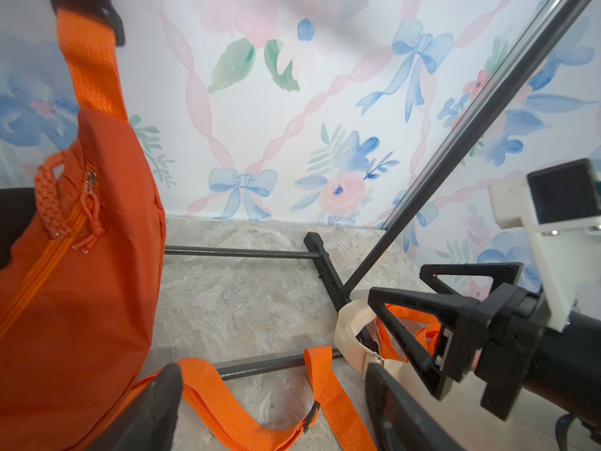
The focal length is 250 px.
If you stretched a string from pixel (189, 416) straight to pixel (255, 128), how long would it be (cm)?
It comes to 40.4 centimeters.
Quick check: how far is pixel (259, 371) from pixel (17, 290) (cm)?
Close to 25.2 centimeters.
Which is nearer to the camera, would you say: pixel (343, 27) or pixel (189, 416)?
Going with pixel (189, 416).
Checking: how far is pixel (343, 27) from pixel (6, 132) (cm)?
Straight line: 49.8 centimeters.
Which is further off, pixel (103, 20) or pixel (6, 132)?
Pixel (6, 132).
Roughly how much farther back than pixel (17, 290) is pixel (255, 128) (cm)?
About 27.6 centimeters.
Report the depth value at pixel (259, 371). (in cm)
31.3 centimeters, roughly.
